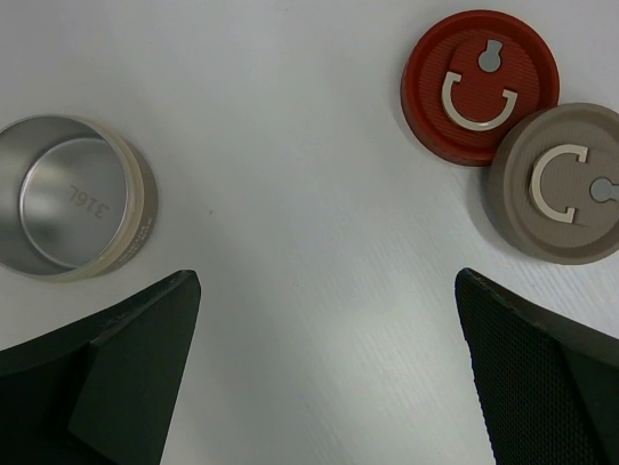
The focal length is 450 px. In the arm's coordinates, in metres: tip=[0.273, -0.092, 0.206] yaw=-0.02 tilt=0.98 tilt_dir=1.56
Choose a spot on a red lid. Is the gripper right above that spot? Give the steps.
Red lid: at (481, 85)
Where the gripper would land: (330, 274)
Offset right in the picture ≈ 0.114 m
Offset up in the picture ≈ 0.140 m
Picture right, in the arm's axes = (cos(yaw), sin(yaw)) = (cos(-0.02), sin(-0.02)) = (1.000, -0.020)
Picture up, in the arm's axes = (-sin(yaw), cos(yaw)) = (0.020, 1.000)
Move = offset right × picture right + offset up × picture up = 0.114 × (1.000, -0.020) + 0.140 × (0.020, 1.000) = (0.117, 0.138) m
Target = tip + move = (0.273, -0.092) + (0.117, 0.138) = (0.390, 0.046) m
Distance to move = √(0.117² + 0.138²) = 0.181 m
Lined up (within 0.02 m)? 0.181 ≥ 0.02, so no
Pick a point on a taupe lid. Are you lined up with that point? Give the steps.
Taupe lid: at (571, 181)
Where the gripper would land: (330, 274)
Offset right in the picture ≈ 0.172 m
Offset up in the picture ≈ 0.065 m
Picture right, in the arm's axes = (cos(yaw), sin(yaw)) = (cos(-0.02), sin(-0.02)) = (1.000, -0.020)
Picture up, in the arm's axes = (-sin(yaw), cos(yaw)) = (0.020, 1.000)
Move = offset right × picture right + offset up × picture up = 0.172 × (1.000, -0.020) + 0.065 × (0.020, 1.000) = (0.173, 0.062) m
Target = tip + move = (0.273, -0.092) + (0.173, 0.062) = (0.446, -0.030) m
Distance to move = √(0.173² + 0.062²) = 0.184 m
Lined up (within 0.02 m)? 0.184 ≥ 0.02, so no
